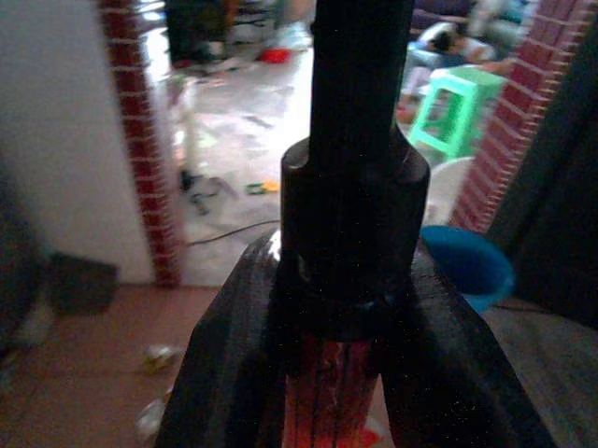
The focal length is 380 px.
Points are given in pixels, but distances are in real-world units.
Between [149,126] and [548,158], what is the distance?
0.924m

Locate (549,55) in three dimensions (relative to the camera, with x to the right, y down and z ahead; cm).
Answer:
(55.1, -37.4, 84.7)

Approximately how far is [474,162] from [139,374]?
3.414 ft

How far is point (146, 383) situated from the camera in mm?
853

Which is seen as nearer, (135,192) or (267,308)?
(267,308)

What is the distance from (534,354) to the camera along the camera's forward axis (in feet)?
3.211

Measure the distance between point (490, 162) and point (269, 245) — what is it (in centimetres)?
109.8

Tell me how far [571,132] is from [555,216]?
8.51 inches

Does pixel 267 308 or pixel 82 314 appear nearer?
pixel 267 308

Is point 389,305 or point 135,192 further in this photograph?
point 135,192

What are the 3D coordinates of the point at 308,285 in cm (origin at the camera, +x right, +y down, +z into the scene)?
(0.1, 1.0, 6.5)

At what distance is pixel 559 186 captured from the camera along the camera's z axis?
3.081 ft

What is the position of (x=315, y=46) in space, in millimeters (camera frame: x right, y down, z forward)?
(2, -28, 61)

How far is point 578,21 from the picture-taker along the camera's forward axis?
77.5 cm

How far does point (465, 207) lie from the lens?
1.139m

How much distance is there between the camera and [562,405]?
2.873 ft

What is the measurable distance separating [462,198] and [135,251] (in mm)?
949

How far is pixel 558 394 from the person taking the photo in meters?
0.896

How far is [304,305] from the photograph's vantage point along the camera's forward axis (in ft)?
0.219

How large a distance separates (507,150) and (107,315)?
1104mm

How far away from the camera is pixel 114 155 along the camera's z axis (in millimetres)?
832
